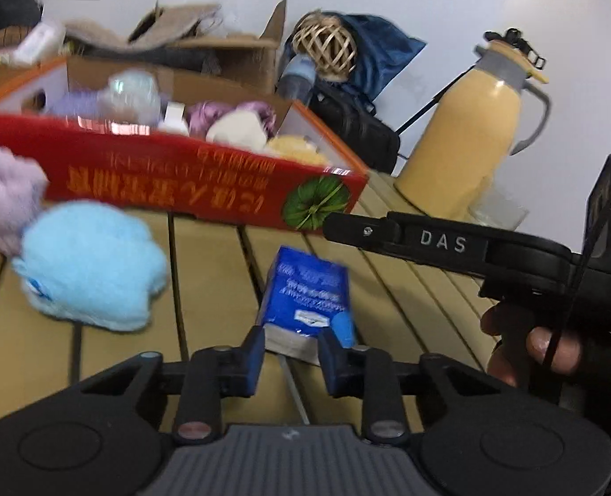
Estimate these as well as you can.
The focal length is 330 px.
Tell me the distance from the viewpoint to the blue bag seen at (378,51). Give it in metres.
Depth: 0.781 m.
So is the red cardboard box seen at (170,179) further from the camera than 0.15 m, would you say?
Yes
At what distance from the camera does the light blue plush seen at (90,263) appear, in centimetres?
13.5 cm from the camera.
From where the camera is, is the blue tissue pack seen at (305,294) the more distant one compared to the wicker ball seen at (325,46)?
No
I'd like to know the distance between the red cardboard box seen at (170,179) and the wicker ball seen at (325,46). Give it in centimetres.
About 75.0 cm.
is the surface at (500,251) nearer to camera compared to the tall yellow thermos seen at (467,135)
Yes
